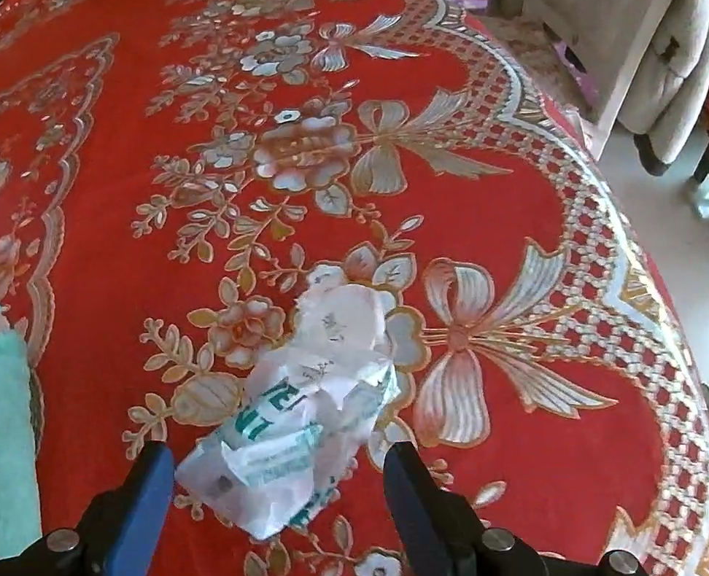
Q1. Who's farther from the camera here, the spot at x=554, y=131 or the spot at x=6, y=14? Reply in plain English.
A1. The spot at x=6, y=14 is further.

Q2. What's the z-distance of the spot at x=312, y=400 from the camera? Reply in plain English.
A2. It's roughly 11.8 cm from the lens.

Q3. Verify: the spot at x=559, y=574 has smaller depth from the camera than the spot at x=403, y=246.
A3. Yes.

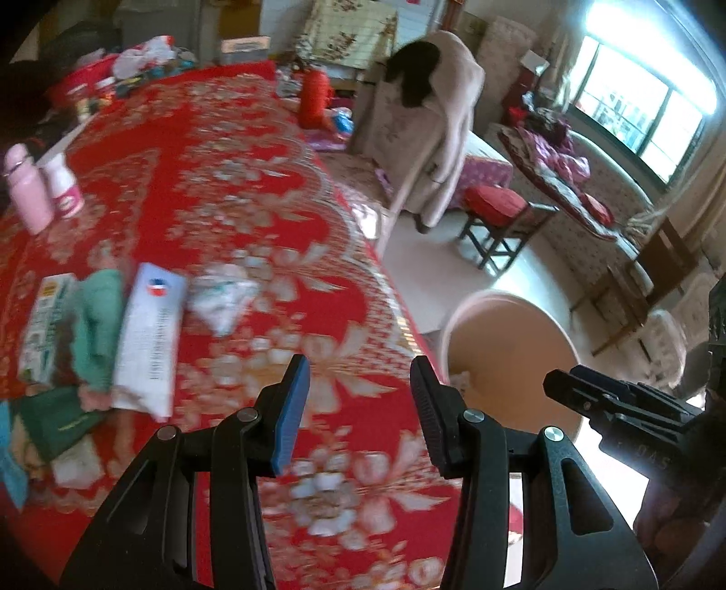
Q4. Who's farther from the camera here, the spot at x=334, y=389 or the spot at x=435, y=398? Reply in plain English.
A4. The spot at x=334, y=389 is further.

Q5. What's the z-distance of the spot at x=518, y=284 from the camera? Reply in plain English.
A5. It's roughly 146.9 cm from the lens.

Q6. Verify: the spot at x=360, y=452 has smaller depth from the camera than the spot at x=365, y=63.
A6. Yes.

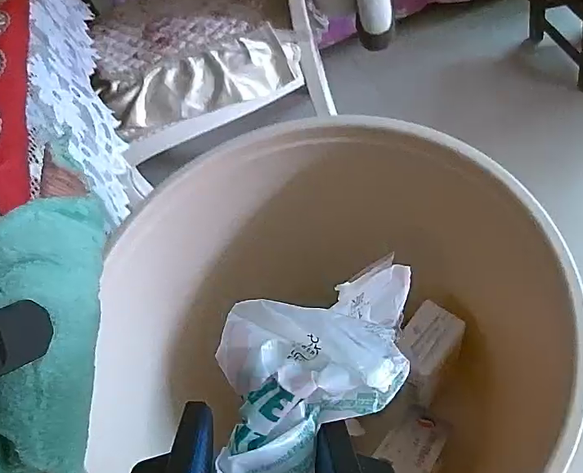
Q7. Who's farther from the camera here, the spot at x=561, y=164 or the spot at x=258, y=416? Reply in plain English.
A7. The spot at x=561, y=164 is further.

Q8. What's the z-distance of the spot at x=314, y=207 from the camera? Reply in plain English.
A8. It's roughly 33.5 cm from the lens.

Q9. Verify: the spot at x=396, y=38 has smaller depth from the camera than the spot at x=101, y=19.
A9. No.

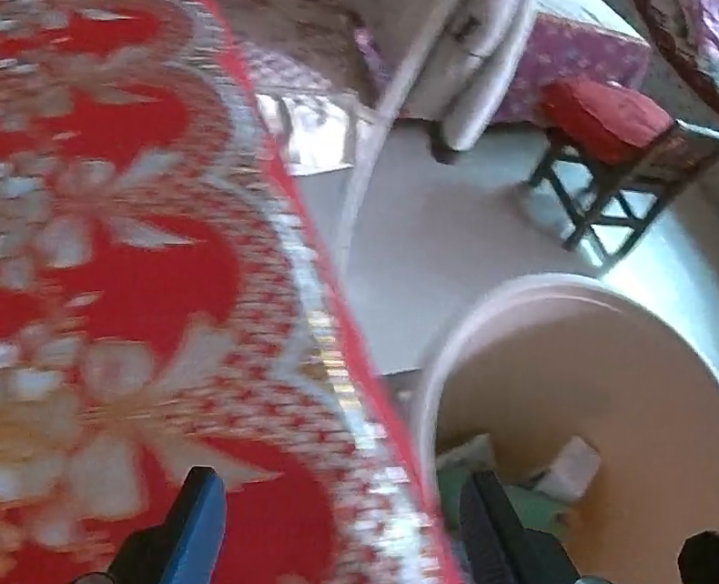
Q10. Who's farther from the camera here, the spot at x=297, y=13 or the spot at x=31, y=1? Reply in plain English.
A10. The spot at x=297, y=13 is further.

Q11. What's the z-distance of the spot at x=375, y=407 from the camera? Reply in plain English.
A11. It's roughly 21.5 cm from the lens.

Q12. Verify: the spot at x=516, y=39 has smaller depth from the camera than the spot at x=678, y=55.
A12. Yes.

